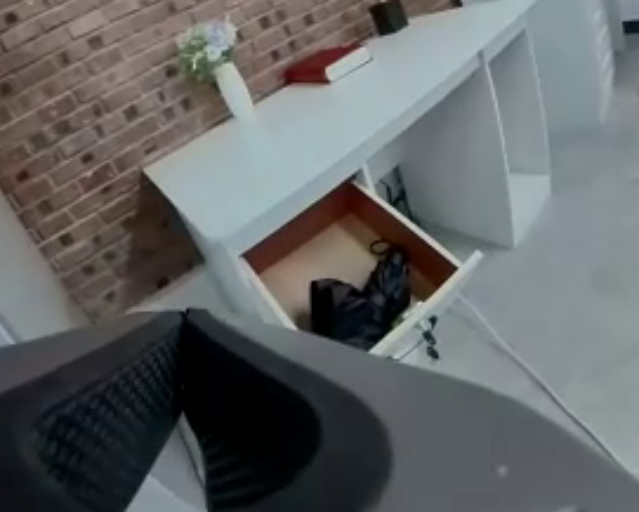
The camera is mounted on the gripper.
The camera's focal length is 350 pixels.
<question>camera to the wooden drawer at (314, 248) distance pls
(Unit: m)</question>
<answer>0.82 m</answer>
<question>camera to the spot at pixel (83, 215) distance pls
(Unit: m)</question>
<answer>0.91 m</answer>
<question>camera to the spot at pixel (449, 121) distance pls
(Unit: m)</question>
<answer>1.14 m</answer>
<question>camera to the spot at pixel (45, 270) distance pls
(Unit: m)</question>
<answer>0.79 m</answer>
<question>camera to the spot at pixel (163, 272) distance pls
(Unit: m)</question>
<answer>1.14 m</answer>
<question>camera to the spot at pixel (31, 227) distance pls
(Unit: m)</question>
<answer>0.82 m</answer>
